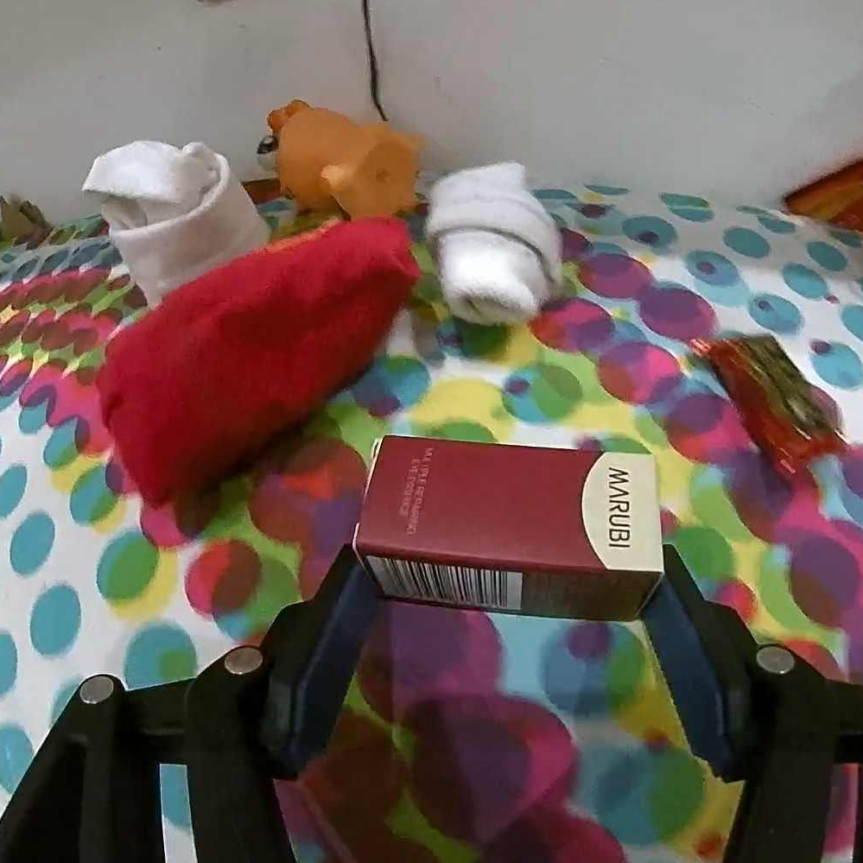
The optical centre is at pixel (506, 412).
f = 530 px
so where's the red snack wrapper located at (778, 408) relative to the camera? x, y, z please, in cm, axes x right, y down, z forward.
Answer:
[7.6, -0.3, 13.5]
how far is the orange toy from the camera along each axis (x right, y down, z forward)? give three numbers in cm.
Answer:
[-6.9, -10.1, 18.6]
